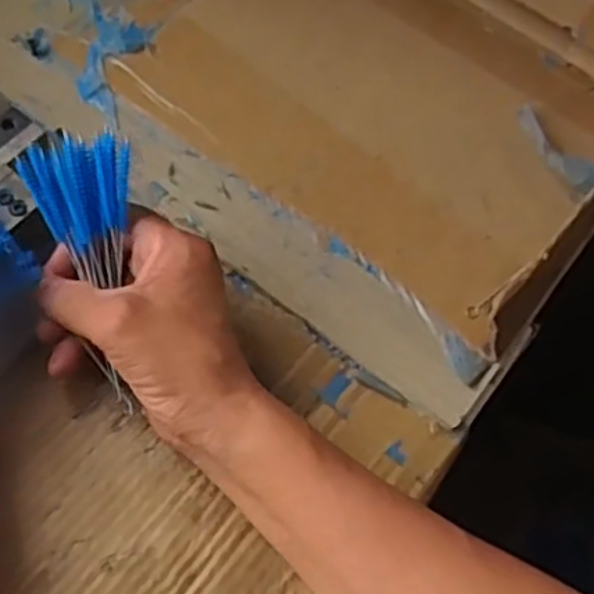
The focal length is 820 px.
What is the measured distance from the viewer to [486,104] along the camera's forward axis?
0.589 meters

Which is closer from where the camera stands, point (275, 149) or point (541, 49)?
point (275, 149)

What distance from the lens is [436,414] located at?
0.460 metres

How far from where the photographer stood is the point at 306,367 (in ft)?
1.499

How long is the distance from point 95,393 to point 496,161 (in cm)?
30.7

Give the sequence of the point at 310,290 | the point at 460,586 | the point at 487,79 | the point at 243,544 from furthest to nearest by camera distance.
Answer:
the point at 487,79
the point at 310,290
the point at 243,544
the point at 460,586

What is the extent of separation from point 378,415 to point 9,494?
20.0 centimetres

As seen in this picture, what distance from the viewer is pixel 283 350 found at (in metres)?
0.459

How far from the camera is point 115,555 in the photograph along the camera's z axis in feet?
1.273

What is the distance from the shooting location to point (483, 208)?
541 mm

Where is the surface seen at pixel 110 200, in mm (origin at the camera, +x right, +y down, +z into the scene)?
(-91, -47, 391)

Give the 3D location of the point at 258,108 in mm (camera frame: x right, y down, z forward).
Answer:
(-26, -122, 541)

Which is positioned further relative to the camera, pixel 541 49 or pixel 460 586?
pixel 541 49

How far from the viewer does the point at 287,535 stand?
378 millimetres

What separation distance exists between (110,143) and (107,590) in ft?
0.703

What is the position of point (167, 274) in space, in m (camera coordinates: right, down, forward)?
(-0.062, -0.011, 0.380)

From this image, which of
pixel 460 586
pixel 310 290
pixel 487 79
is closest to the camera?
pixel 460 586

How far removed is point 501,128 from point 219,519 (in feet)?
1.085

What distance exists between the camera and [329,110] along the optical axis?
21.66 inches

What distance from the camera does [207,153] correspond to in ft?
1.699

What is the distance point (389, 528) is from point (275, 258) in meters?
0.180

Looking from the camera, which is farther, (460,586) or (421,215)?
(421,215)

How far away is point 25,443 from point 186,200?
0.177 m
